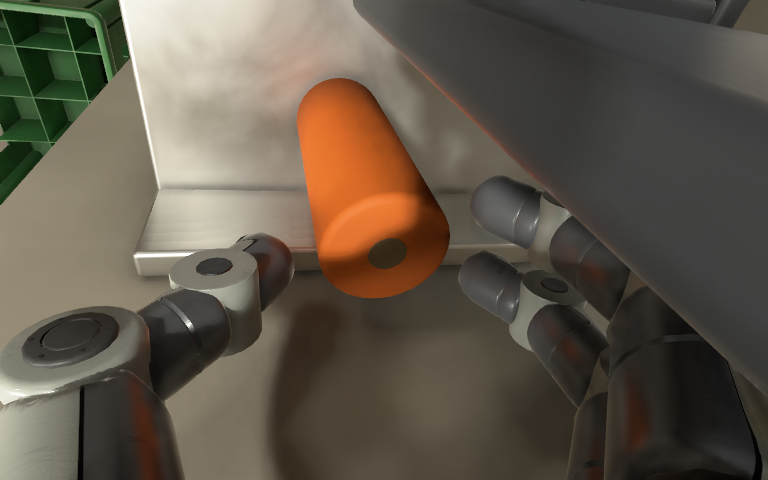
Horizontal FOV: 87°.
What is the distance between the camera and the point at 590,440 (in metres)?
0.086

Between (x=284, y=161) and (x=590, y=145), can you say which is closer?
(x=590, y=145)

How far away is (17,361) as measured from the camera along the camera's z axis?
8.4 cm

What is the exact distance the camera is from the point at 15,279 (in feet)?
0.609

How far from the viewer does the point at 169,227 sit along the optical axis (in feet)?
0.678

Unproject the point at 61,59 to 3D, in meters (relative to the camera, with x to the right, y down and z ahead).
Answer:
(-0.700, -0.392, 0.878)

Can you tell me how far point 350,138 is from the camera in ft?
0.525

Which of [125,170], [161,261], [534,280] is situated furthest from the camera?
[125,170]

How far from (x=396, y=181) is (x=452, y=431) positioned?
102 millimetres

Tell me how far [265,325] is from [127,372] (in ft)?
0.331

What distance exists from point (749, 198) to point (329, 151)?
15.0 cm

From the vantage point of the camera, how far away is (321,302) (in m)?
0.204

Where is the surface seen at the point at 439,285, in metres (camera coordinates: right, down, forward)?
(0.031, 0.026, 0.228)

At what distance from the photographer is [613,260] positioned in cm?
9.6

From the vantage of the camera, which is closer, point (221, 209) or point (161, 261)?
point (161, 261)

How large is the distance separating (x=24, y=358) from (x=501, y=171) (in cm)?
26.3

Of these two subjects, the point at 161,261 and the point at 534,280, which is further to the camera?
the point at 161,261

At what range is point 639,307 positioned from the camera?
0.255ft

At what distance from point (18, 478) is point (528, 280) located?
5.18 inches

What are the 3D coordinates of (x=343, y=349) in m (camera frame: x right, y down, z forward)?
(-0.018, 0.050, 0.183)

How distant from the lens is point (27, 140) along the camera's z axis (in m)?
0.860

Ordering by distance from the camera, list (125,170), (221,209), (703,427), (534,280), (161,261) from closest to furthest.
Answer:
1. (703,427)
2. (534,280)
3. (161,261)
4. (221,209)
5. (125,170)

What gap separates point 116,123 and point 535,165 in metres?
0.373
